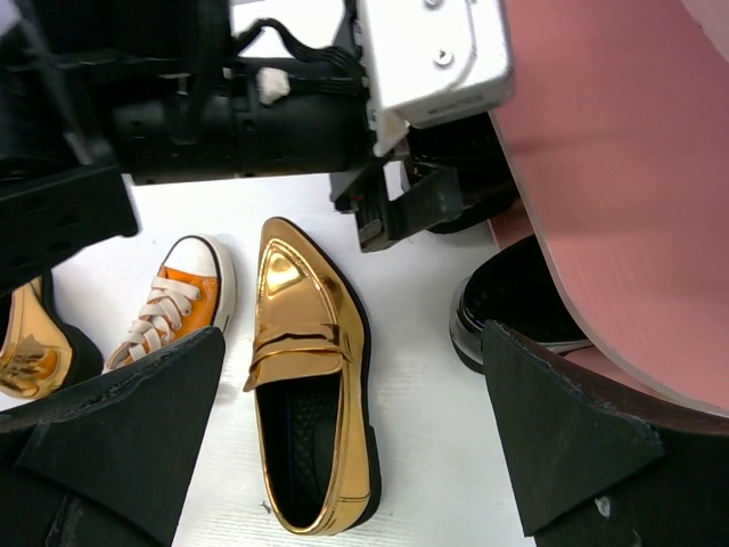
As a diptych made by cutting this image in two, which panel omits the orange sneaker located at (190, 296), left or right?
right
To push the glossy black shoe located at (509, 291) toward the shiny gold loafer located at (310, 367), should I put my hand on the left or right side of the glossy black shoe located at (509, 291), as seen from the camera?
right
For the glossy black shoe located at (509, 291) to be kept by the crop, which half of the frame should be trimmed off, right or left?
left
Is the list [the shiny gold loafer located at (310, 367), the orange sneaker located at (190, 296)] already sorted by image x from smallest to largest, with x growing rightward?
no
